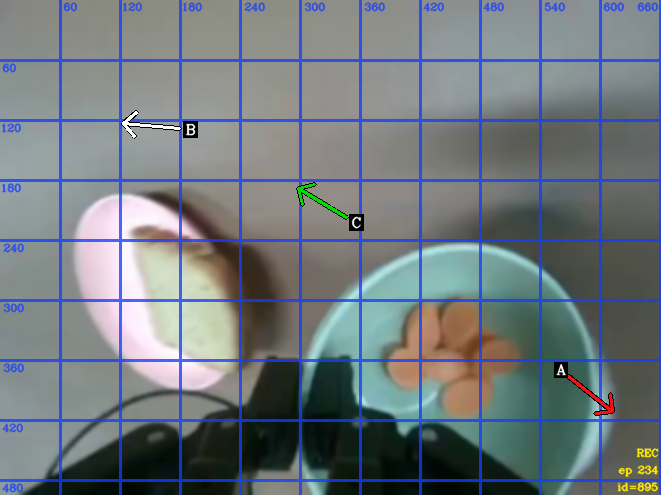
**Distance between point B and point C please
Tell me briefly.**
Around 18.4 centimeters, point to point.

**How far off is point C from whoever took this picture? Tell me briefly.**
Around 29.7 centimeters.

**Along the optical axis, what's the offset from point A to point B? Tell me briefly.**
Depth difference is 10.2 centimeters.

